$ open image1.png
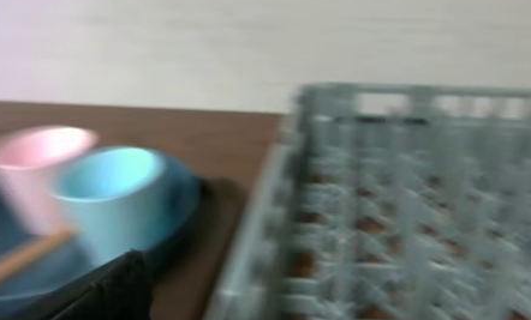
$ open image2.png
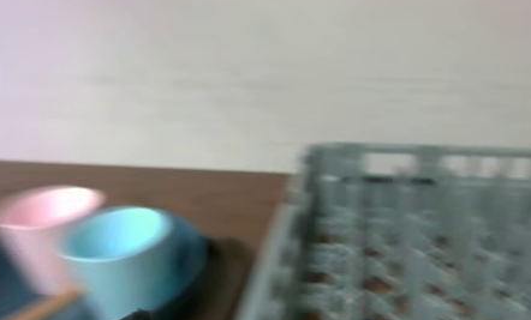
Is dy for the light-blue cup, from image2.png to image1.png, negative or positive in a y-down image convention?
negative
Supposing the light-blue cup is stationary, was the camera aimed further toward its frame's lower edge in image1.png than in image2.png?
yes
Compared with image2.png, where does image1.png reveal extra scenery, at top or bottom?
bottom
